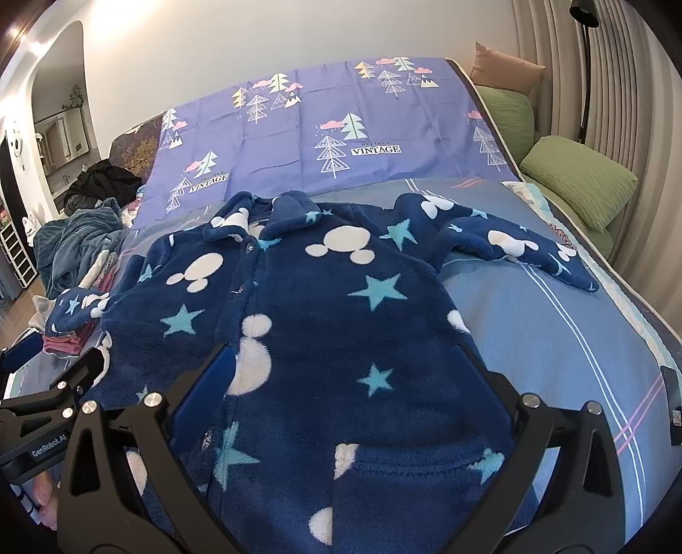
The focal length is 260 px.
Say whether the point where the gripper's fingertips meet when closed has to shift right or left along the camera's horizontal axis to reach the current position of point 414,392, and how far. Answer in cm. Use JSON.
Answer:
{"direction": "right", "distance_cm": 5.0}

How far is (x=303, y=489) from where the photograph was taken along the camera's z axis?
0.115 metres

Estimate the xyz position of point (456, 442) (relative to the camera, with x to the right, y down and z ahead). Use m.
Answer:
(0.071, 0.106, 0.126)

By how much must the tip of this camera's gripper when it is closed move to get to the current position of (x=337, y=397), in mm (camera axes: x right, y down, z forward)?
(-4, 52, 40)

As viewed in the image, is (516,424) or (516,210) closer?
(516,424)

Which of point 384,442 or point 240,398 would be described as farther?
point 240,398

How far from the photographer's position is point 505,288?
10.15 inches

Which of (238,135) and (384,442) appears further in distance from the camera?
(238,135)

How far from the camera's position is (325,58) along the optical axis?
957 mm

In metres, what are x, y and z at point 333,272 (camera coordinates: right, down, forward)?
(-0.008, 0.001, 0.286)

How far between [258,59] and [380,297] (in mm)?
1346

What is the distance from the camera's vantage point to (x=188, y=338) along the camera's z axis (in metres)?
0.221

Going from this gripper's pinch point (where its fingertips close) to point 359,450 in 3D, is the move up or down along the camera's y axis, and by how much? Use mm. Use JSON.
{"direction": "down", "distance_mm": 73}

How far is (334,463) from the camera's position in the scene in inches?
5.04

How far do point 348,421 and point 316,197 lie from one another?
639 millimetres

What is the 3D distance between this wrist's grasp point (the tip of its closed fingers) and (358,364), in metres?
0.070

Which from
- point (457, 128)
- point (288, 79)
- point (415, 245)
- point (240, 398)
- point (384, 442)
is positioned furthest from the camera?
point (288, 79)

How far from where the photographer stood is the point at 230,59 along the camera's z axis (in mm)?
909

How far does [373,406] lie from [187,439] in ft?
0.422

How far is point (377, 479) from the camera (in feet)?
0.386

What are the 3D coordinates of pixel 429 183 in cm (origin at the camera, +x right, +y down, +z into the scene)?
(24.1, -23.8, 66.1)

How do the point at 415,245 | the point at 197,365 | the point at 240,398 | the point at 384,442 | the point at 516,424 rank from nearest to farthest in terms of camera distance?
the point at 516,424 < the point at 384,442 < the point at 240,398 < the point at 197,365 < the point at 415,245

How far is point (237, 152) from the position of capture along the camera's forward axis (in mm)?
862

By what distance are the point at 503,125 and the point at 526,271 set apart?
39.51 inches

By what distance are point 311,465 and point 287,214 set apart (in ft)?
1.082

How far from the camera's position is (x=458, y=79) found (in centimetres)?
87.7

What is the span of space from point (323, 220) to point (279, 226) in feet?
0.219
